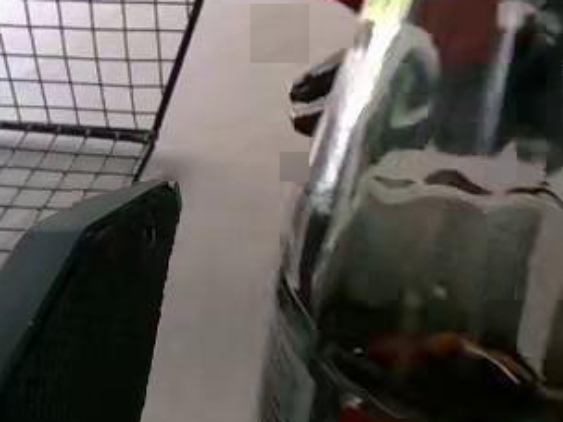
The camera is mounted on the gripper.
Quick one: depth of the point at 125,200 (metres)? Roughly 0.089 metres from the viewpoint.
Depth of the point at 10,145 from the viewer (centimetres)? About 31.5 centimetres from the camera.
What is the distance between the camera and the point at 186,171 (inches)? About 11.9 inches from the camera.
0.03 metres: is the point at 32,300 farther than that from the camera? yep
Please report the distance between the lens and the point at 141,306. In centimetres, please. About 8.6 centimetres from the camera.
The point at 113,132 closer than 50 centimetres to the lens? yep
